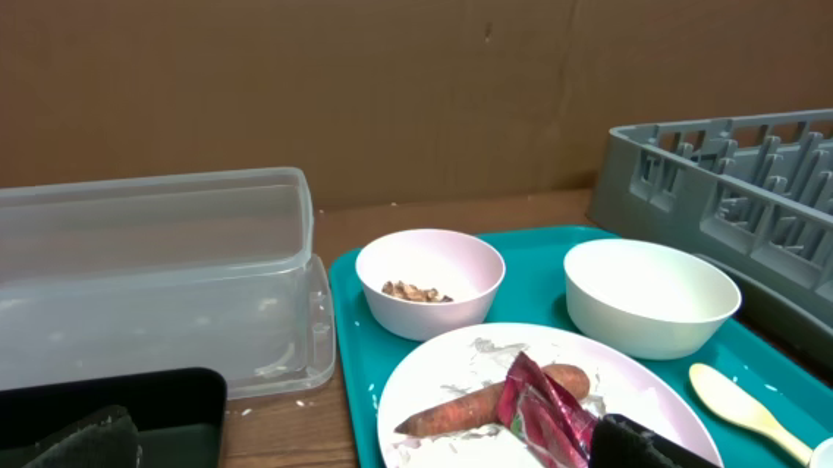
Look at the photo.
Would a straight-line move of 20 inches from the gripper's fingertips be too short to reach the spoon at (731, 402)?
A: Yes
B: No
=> B: No
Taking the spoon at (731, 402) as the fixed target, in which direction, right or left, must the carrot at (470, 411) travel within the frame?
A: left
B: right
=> B: right
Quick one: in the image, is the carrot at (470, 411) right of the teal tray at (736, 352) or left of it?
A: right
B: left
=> B: left
